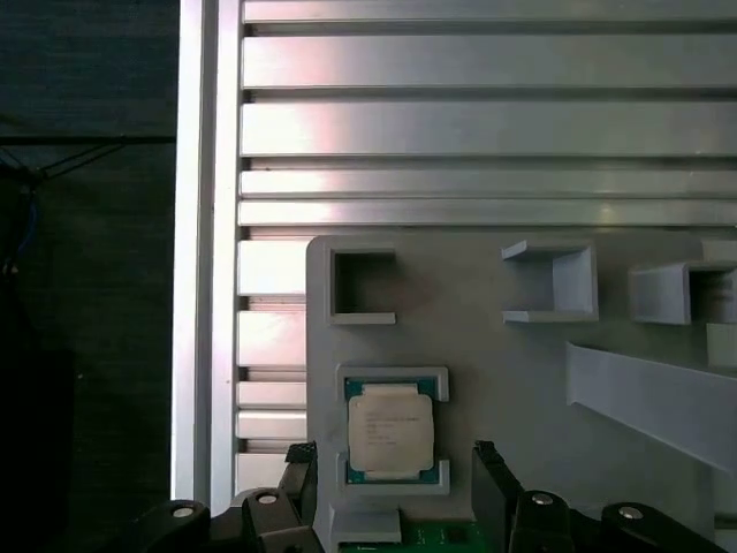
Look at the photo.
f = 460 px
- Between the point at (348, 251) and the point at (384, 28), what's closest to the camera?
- The point at (348, 251)
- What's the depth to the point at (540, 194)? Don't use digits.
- Ten inches
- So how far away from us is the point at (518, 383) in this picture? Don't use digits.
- Ten inches
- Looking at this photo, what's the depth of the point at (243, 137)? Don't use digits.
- Ten inches
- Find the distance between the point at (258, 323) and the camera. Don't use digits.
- Ten inches
